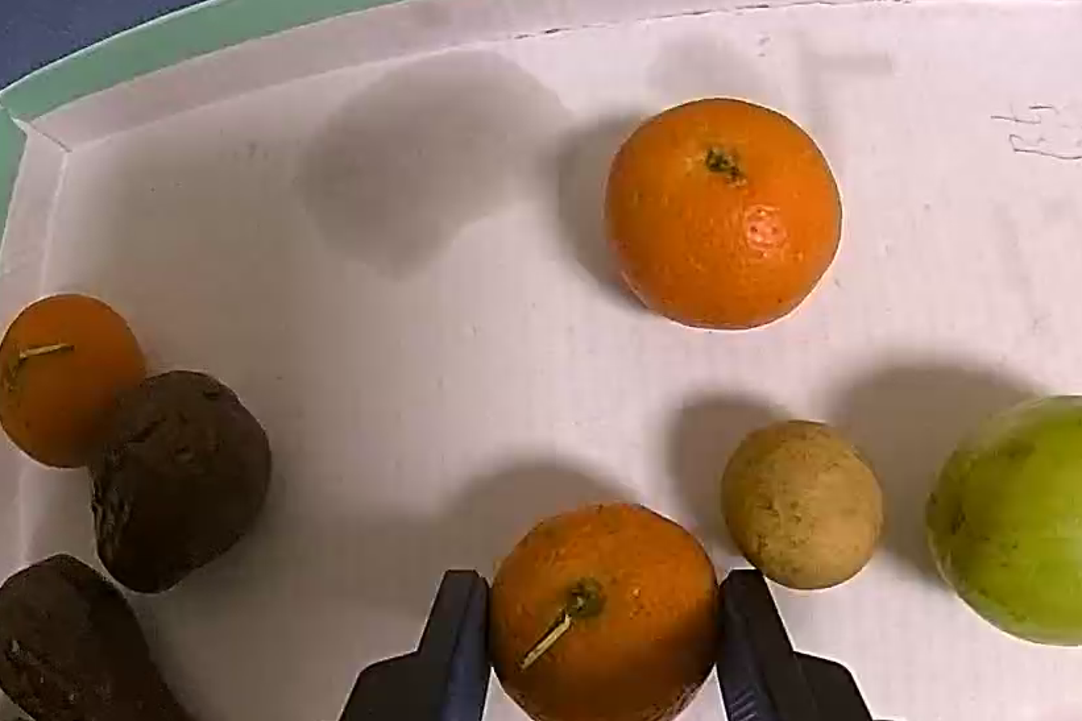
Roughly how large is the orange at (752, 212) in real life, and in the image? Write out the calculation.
Physical size ≈ 3.7 cm
Edges: (606, 212), (840, 212)
Size in pixels = 840 - 606 = 234 px
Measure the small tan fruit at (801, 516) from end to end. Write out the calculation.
Physical size ≈ 2.5 cm
Edges: (801, 421), (801, 588)
Size in pixels = 588 - 421 = 167 px
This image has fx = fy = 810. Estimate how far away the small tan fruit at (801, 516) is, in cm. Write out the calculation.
Distance = focal length * physical size / size in pixels = 810 * 2.5 / 167 = 12.1 cm
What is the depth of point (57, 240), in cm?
17.1
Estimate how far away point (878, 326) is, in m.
0.14
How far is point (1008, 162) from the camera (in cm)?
14.4
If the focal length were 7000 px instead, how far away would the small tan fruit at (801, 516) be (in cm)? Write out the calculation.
Distance = focal length * physical size / size in pixels = 7000 * 2.5 / 167 = 104.8 cm
